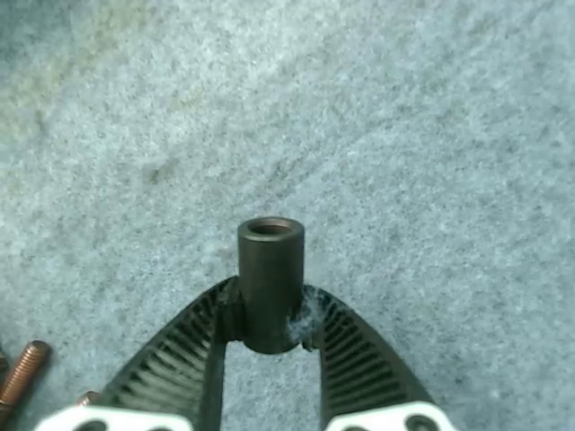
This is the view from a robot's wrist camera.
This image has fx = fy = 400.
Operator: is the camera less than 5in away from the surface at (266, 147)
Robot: No
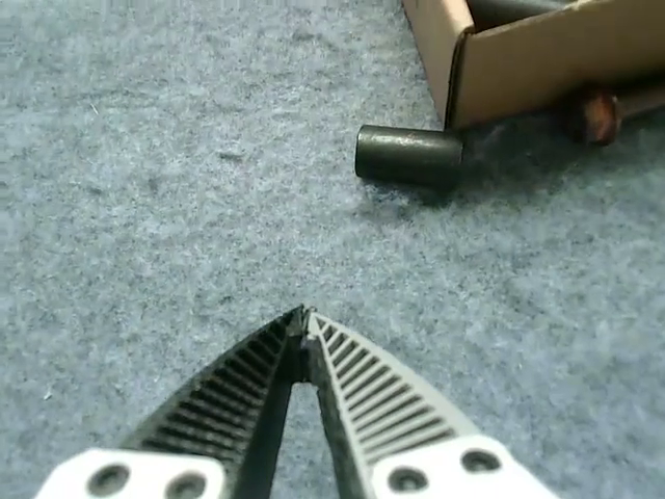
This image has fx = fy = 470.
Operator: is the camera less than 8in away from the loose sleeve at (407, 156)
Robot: Yes
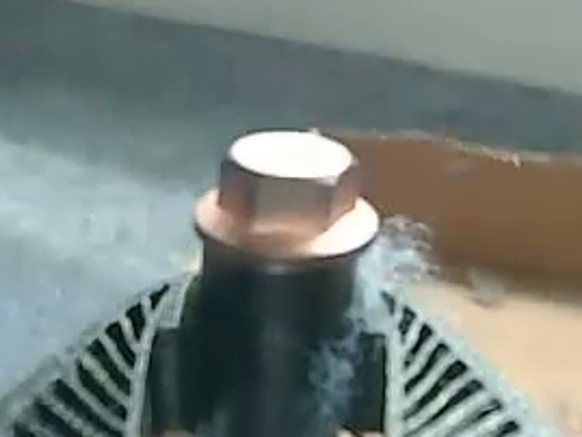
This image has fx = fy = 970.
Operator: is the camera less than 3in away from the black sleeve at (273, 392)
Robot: No
